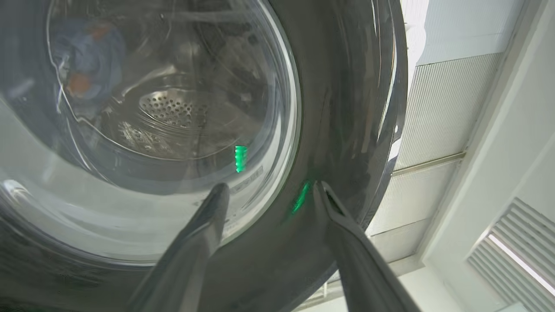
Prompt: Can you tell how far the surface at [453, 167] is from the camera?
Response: I'd estimate 113.1 cm.

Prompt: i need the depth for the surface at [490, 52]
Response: The depth is 84.4 cm.

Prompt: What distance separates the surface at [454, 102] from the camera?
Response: I'd estimate 93.0 cm.

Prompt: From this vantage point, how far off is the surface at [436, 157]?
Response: Looks like 107.3 cm.

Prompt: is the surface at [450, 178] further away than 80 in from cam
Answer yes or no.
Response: No.

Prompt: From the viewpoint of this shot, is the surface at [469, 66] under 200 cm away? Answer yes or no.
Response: Yes.

